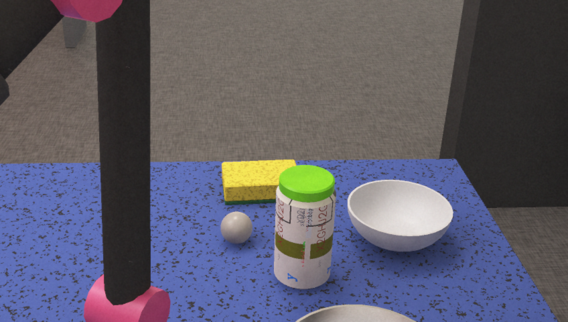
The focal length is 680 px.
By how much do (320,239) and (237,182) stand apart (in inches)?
9.15

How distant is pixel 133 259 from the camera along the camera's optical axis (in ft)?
1.938

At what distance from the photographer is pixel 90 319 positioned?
2.030 ft

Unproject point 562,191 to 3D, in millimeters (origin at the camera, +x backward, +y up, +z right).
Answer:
(-2225, -99, 908)

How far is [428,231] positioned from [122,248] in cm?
49.3

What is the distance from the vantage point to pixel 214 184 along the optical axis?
105.5cm

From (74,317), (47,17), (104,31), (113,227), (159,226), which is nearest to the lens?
(47,17)

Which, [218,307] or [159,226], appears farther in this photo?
[159,226]

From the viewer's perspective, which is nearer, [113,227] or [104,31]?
[104,31]

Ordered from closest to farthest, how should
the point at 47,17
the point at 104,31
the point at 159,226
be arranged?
1. the point at 47,17
2. the point at 104,31
3. the point at 159,226

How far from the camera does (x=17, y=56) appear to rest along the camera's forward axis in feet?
1.175

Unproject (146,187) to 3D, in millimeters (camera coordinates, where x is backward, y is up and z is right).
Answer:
(-576, -22, -116)

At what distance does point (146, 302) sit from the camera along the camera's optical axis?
0.604 metres

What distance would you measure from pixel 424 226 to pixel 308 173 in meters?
0.236

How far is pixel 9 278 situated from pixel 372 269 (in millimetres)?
454

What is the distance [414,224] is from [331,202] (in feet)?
0.728

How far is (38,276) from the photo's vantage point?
84.4cm

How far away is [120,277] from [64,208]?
0.424 meters

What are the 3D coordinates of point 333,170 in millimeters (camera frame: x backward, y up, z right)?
(-1106, -15, 81)

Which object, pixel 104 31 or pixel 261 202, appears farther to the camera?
pixel 261 202

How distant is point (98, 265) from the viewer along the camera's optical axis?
2.844 ft

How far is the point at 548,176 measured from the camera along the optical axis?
2.192 metres

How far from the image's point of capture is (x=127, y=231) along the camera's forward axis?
57.8cm
